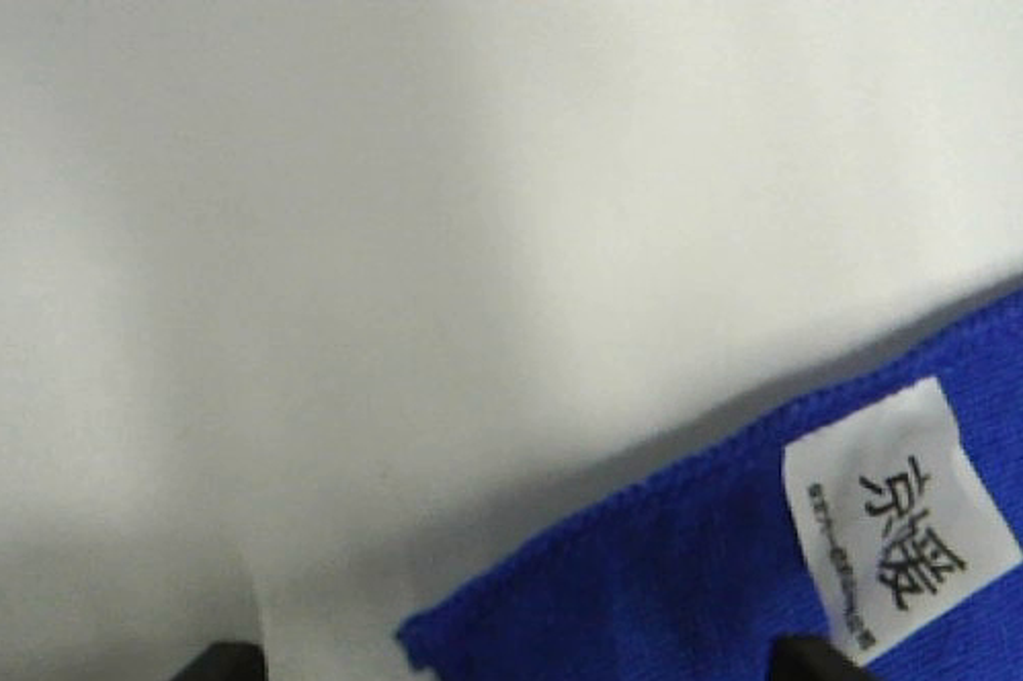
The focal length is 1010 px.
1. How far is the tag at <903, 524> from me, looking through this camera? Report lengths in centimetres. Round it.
13cm
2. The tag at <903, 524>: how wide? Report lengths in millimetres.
25mm
